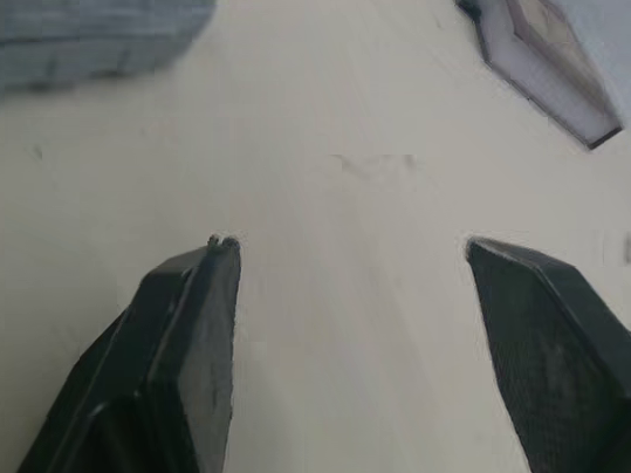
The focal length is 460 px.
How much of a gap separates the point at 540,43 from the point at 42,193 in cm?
42.4

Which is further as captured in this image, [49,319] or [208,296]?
[49,319]

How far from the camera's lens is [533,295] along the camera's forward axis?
7.3 cm

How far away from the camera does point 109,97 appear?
0.147 m

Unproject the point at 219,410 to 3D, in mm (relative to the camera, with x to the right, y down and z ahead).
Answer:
(-16, 28, 74)

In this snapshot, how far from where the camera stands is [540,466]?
7.2cm

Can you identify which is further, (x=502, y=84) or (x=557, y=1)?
(x=557, y=1)

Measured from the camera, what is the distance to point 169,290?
0.222 feet

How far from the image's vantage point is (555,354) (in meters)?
0.066

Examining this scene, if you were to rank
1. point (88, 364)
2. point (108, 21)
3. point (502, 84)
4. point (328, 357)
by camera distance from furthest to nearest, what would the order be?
point (502, 84), point (328, 357), point (108, 21), point (88, 364)

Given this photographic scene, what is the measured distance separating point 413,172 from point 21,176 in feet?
0.599

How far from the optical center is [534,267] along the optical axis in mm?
73

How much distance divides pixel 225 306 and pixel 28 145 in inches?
3.14

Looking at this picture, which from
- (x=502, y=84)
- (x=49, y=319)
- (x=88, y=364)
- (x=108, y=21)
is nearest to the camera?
(x=88, y=364)

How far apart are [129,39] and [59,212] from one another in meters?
0.056

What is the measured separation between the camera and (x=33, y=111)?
126 mm

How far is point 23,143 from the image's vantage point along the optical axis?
0.397ft

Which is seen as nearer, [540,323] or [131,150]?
[540,323]

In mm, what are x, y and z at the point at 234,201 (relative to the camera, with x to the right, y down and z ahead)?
(-29, -12, 164)

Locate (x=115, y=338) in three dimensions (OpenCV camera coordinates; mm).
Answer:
(-27, 14, 60)

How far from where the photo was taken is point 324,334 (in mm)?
155

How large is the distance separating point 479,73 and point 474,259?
36.7cm
